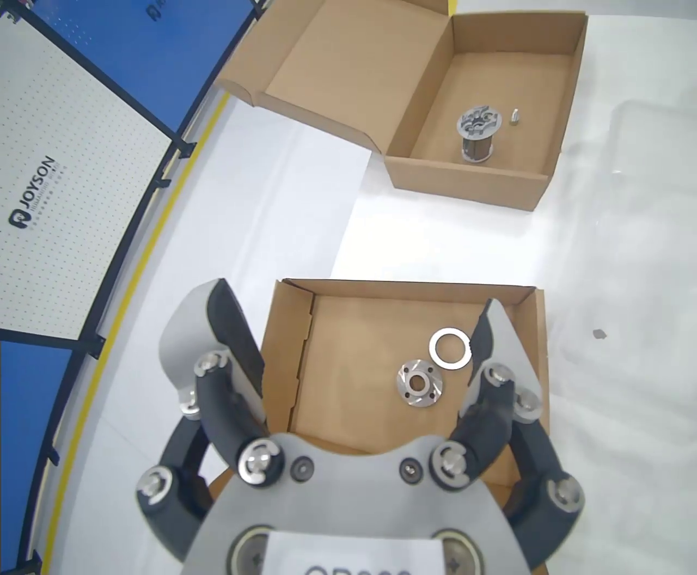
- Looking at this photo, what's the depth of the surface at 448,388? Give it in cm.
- roughly 30.9 cm
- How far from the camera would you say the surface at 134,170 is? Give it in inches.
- roughly 51.7 in
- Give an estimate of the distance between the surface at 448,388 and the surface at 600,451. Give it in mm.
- roughly 161 mm
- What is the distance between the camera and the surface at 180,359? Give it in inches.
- roughly 3.3 in
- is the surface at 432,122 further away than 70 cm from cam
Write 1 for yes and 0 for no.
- 0
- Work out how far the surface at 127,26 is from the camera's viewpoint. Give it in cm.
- roughly 111.7 cm
